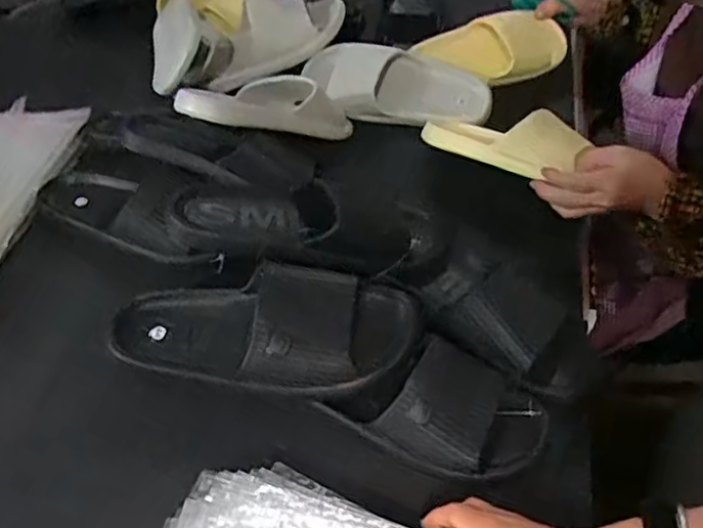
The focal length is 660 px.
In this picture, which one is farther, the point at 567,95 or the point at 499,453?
the point at 567,95

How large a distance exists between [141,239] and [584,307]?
20.09 inches

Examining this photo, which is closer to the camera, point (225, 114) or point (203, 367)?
point (203, 367)

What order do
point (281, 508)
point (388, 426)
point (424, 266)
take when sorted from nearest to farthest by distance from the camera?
point (281, 508) < point (388, 426) < point (424, 266)

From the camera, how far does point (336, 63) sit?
907 mm

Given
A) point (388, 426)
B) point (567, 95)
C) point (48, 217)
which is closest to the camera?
point (388, 426)

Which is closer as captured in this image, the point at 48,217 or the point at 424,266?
the point at 424,266

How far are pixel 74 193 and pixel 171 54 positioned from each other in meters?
0.229

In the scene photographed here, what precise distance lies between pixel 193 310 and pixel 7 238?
293 mm

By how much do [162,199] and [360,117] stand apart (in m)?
0.304

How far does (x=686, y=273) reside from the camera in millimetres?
768

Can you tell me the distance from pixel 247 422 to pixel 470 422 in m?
0.204

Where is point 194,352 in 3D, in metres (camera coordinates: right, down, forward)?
(-0.147, 0.083, 0.622)

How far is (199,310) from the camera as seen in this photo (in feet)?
2.115

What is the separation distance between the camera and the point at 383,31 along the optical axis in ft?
3.978

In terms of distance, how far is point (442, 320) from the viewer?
24.91 inches

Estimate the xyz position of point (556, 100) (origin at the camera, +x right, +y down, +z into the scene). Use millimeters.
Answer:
(332, -265, 1058)

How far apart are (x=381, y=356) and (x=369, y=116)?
0.432m

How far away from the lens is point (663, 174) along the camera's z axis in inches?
27.71

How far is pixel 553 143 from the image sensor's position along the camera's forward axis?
748 millimetres

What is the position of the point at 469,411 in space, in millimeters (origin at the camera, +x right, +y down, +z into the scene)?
(106, 133, 584)

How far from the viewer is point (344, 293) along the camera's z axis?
614 millimetres

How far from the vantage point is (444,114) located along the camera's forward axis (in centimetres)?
90.9
